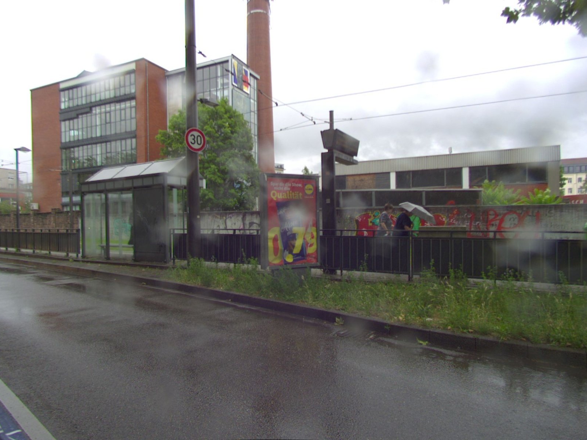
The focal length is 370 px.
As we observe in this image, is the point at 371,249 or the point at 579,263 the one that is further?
the point at 371,249

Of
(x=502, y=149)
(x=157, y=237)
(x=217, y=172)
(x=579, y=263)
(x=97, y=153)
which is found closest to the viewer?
(x=579, y=263)

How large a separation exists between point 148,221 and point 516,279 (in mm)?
9123

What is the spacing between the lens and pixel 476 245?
677 centimetres

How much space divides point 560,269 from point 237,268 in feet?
19.4

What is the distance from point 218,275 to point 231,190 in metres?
27.7

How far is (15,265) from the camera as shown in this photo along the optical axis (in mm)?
13516

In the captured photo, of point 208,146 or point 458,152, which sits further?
point 458,152

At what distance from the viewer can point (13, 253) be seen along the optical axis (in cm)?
1547

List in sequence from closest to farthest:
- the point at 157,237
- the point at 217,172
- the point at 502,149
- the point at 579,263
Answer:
the point at 579,263, the point at 157,237, the point at 502,149, the point at 217,172

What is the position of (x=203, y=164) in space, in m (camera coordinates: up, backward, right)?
(4.73, -31.75, -7.92)

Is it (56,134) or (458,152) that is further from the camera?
(56,134)

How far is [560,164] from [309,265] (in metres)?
19.0

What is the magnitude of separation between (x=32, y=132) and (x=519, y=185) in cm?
5192

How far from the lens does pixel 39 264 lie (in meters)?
12.5

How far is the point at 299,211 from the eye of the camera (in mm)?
7473

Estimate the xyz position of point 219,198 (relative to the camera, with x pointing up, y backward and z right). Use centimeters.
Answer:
(191, -3249, -662)

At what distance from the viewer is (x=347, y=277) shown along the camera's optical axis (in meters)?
7.00

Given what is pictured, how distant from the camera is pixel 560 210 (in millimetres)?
15724

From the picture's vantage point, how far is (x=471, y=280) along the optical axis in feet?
19.3

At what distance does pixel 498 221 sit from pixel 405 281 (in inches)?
430

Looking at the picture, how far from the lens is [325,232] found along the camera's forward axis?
8149 mm

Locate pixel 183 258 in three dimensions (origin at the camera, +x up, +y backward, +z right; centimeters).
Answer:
(-103, -984, -299)
